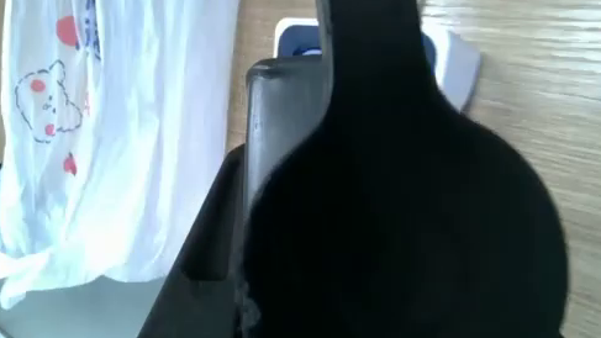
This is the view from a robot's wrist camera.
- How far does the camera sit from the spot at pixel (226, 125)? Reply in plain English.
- Relative to the camera, the spot at pixel (226, 125) sits at a depth of 322mm.
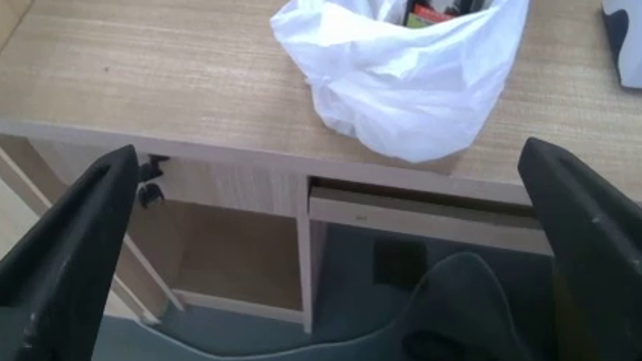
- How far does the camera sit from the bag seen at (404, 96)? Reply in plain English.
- Relative to the camera, the bag seen at (404, 96) sits at a depth of 331mm.
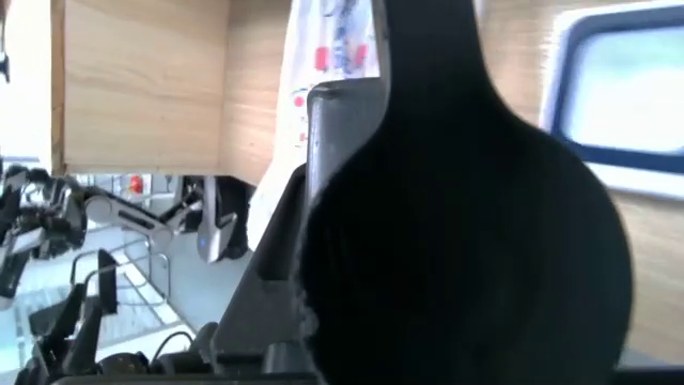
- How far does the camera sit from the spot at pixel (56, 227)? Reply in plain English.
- Relative to the camera, the spot at pixel (56, 227) sits at a depth of 1234mm.
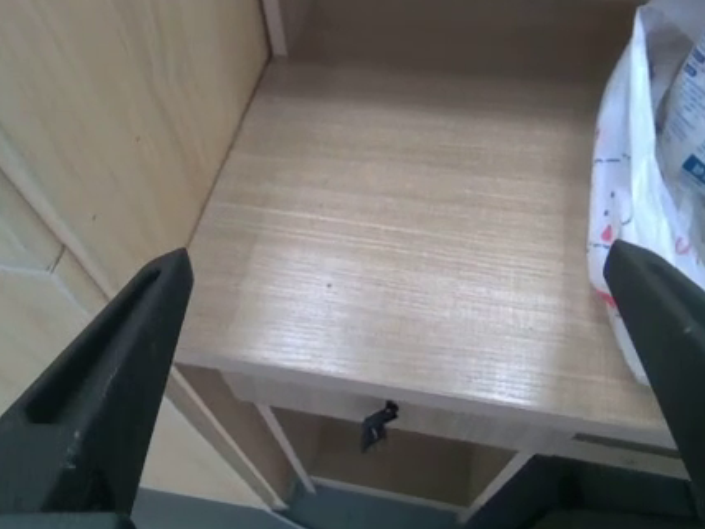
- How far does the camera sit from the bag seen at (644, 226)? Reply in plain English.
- Relative to the camera, the bag seen at (644, 226) sits at a depth of 296mm.
